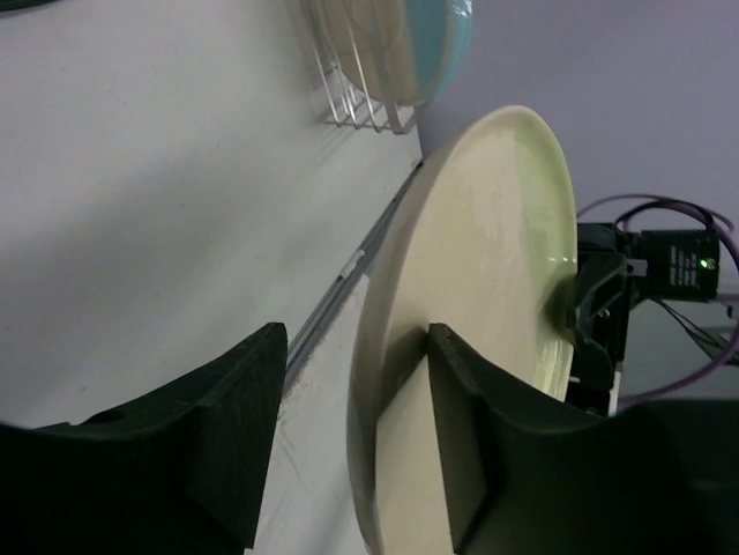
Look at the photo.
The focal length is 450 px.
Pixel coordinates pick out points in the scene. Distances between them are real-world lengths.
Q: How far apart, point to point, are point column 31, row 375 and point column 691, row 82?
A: ~935 mm
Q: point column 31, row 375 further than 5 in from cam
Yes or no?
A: yes
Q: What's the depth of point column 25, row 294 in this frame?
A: Close to 276 mm.
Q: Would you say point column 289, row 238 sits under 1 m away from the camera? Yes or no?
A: yes
